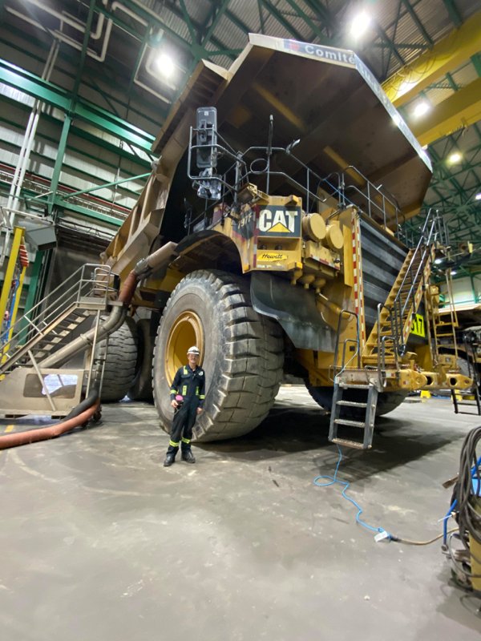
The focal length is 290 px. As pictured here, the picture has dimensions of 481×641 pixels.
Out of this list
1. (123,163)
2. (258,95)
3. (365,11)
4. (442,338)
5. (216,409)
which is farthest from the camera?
(123,163)

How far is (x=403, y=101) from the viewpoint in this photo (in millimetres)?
7641

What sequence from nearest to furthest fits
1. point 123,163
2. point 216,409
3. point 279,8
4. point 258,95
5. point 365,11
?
point 216,409 → point 258,95 → point 365,11 → point 279,8 → point 123,163

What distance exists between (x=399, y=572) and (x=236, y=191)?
126 inches

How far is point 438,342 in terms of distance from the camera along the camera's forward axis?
16.9 ft

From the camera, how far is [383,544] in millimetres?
1552

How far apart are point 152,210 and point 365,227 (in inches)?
137

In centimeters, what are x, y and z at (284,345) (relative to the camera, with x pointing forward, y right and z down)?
(366, 56, 32)

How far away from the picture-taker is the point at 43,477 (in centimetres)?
229

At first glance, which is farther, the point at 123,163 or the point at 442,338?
the point at 123,163

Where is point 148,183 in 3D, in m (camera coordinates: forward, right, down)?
(5.25, -1.65, -2.45)

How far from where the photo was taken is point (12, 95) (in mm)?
12586

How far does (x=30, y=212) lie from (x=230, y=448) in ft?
45.5

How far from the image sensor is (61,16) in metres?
10.7

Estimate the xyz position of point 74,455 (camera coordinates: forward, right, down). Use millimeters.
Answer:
(2850, -1611, 1315)

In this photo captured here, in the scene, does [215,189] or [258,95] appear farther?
[258,95]

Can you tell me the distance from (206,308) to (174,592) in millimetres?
2569

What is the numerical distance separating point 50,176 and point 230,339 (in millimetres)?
15115

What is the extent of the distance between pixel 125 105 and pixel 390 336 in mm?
17949

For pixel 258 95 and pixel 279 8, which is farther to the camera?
pixel 279 8

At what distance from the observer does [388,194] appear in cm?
513

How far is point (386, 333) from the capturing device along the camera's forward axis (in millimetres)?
3447

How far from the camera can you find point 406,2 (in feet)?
24.4
